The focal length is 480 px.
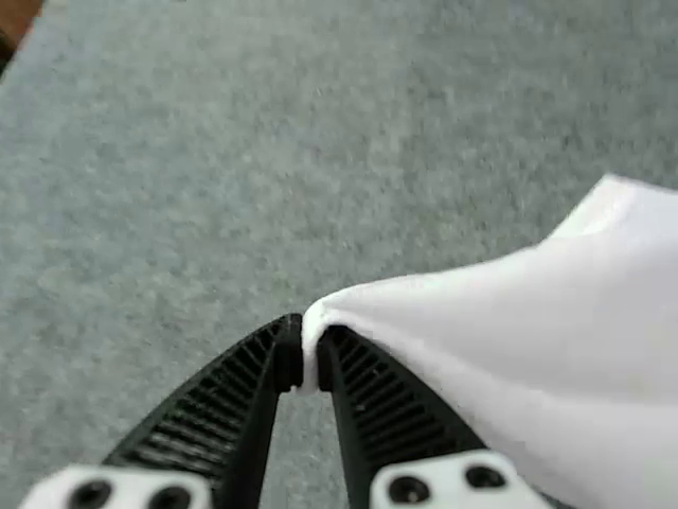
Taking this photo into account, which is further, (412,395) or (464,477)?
(412,395)

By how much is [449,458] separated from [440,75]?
269mm

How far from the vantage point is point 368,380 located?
0.348 feet

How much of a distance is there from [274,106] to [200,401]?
277mm

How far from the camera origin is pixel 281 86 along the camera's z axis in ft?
1.135

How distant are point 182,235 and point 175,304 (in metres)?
0.048

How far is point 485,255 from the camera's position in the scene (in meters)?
0.247

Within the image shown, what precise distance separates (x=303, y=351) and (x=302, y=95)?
0.812 ft

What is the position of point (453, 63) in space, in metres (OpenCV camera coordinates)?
(0.080, -0.116, 0.302)

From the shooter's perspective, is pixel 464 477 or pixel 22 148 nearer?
pixel 464 477

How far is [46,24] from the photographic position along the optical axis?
1.724 ft

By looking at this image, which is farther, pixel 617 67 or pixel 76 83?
pixel 76 83

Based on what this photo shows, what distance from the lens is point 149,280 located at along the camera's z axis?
1.051 feet

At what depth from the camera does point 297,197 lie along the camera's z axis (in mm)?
303

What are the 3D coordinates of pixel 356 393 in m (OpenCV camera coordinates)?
(0.007, 0.030, 0.100)

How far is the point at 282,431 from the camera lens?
9.85 inches

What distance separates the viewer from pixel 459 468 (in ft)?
0.248

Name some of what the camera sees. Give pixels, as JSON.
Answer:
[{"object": "white shirt", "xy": [530, 349]}]
